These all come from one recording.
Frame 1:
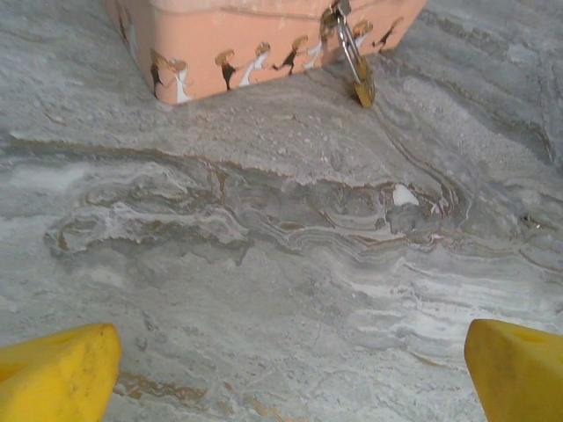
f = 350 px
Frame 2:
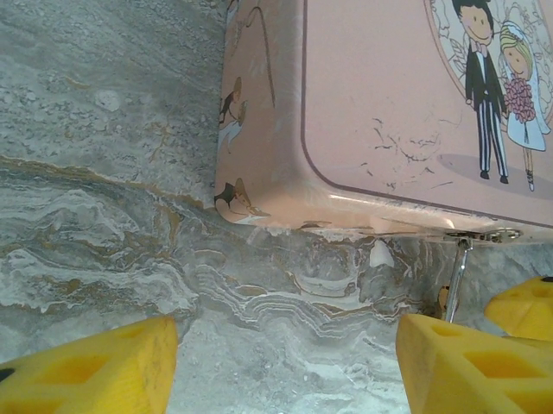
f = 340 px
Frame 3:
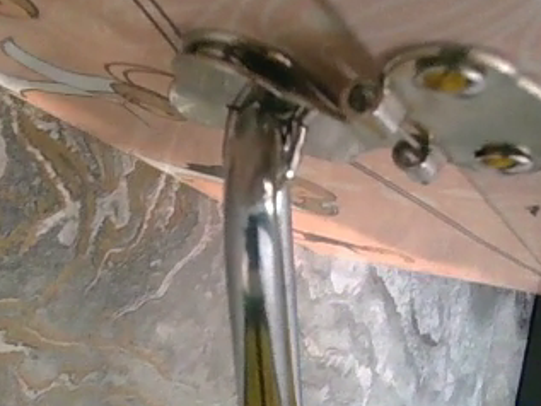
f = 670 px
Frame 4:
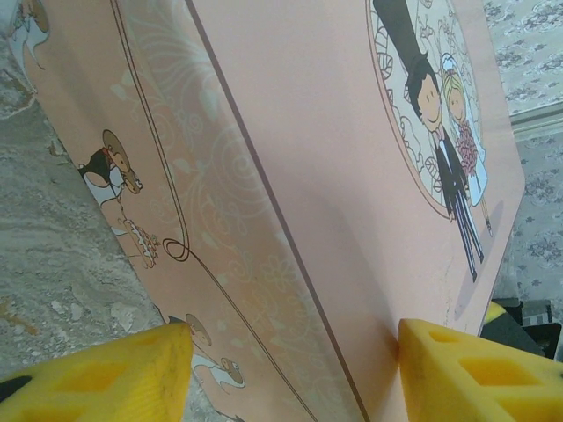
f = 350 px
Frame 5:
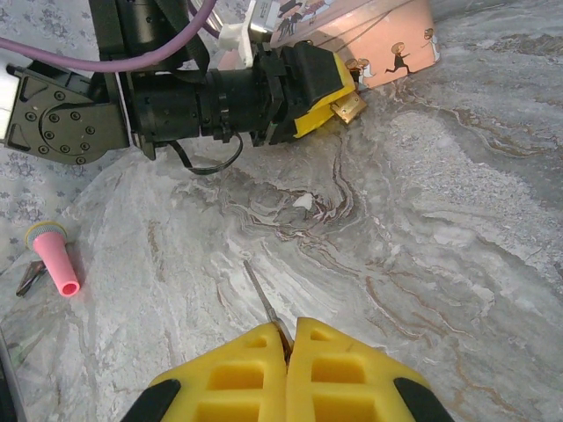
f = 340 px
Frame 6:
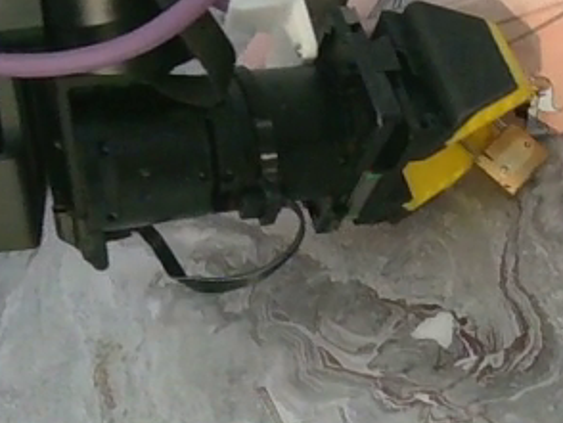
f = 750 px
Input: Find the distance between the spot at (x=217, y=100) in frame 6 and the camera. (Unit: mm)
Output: I'd say 281 mm.
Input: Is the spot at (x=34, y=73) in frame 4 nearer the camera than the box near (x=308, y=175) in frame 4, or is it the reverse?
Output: The nearer one is the box near (x=308, y=175) in frame 4.
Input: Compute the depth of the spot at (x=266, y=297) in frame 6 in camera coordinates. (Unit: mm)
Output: The camera is 406 mm from the spot at (x=266, y=297) in frame 6.
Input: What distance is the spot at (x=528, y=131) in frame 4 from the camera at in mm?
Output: Looks like 662 mm.
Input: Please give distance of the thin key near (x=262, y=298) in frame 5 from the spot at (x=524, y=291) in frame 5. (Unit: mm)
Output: Approximately 171 mm.
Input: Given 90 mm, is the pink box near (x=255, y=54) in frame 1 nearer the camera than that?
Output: no
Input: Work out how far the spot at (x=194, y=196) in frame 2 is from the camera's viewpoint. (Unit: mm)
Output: Depth: 169 mm.
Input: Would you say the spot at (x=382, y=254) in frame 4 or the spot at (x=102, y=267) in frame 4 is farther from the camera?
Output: The farther one is the spot at (x=102, y=267) in frame 4.
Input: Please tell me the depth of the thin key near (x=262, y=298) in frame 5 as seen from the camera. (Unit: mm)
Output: Roughly 269 mm.
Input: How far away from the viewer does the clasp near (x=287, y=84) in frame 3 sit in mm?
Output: 64 mm from the camera.
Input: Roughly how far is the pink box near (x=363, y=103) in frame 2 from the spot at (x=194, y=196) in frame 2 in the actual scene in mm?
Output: Looks like 94 mm.
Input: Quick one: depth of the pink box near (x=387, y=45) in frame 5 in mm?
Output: Approximately 328 mm.
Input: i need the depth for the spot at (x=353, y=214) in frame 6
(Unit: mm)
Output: Estimated at 332 mm.
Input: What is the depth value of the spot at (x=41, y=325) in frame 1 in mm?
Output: I'd say 158 mm.
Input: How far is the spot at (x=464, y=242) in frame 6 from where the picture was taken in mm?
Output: The camera is 355 mm from the spot at (x=464, y=242) in frame 6.
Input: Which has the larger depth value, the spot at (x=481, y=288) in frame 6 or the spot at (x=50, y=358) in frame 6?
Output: The spot at (x=50, y=358) in frame 6, by depth.
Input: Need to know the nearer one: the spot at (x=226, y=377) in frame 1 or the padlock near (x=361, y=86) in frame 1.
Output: The spot at (x=226, y=377) in frame 1 is closer.
